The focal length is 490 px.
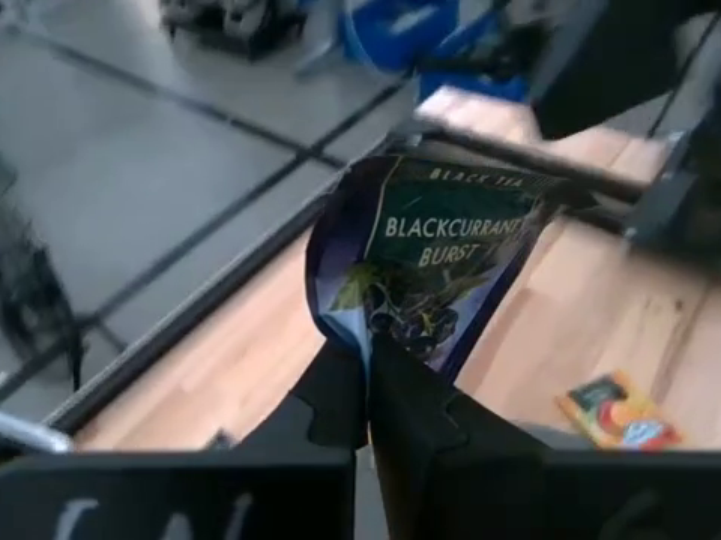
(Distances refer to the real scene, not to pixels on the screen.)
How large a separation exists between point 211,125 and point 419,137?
2.04 metres

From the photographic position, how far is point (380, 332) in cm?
10.5

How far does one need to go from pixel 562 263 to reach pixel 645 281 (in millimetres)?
77

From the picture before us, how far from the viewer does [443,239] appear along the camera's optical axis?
101mm

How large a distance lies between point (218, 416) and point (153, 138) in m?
2.33

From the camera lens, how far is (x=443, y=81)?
7.330 feet

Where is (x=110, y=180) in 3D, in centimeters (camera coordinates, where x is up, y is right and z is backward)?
(42.3, -118.5, -220.1)

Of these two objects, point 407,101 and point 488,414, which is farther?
point 407,101

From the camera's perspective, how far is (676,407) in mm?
421

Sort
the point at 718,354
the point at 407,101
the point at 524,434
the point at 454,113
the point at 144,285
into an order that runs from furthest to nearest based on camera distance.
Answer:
the point at 407,101 → the point at 144,285 → the point at 454,113 → the point at 718,354 → the point at 524,434

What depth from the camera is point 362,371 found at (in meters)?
0.09

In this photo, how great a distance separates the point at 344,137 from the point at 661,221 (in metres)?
1.88

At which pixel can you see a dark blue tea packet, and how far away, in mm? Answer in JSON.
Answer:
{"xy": [425, 246], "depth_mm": 99}

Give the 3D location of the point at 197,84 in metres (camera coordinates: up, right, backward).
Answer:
(1.083, -0.953, -2.763)

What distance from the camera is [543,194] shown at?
0.372 feet

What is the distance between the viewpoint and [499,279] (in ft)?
0.37

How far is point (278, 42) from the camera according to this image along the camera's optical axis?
3.02 metres

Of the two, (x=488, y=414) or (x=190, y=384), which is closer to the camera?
(x=488, y=414)
